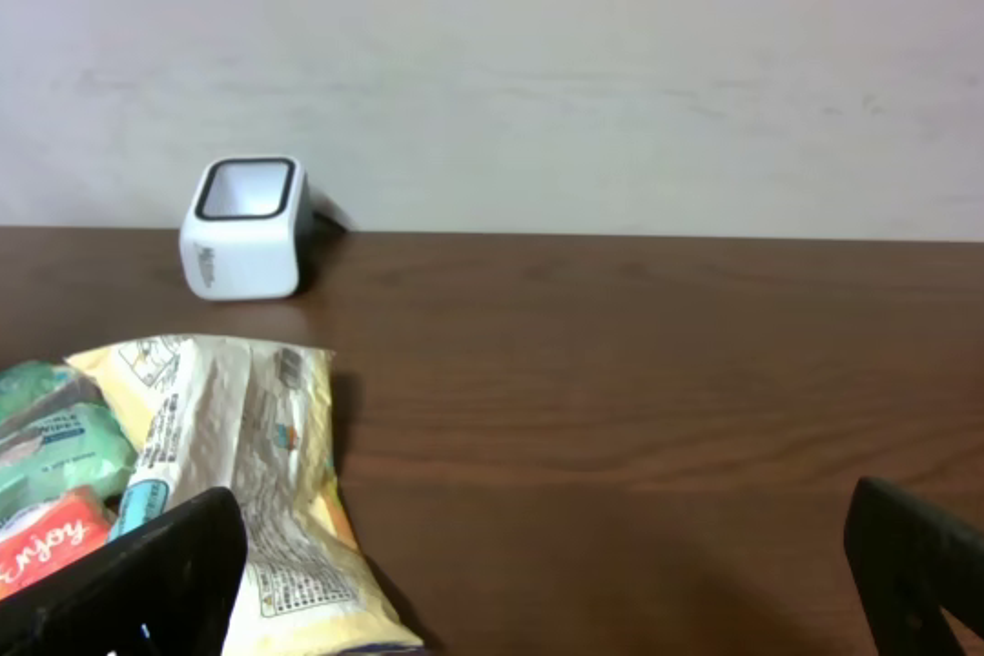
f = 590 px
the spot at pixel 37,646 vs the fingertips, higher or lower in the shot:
Lower.
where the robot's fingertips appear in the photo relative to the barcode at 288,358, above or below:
Below.
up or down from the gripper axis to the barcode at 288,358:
Down.
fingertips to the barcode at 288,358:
26.8 centimeters.
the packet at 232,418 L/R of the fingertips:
Left.
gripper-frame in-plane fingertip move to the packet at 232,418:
13.7 centimeters left / 7.7 centimeters down.
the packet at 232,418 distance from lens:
26.5 centimeters.
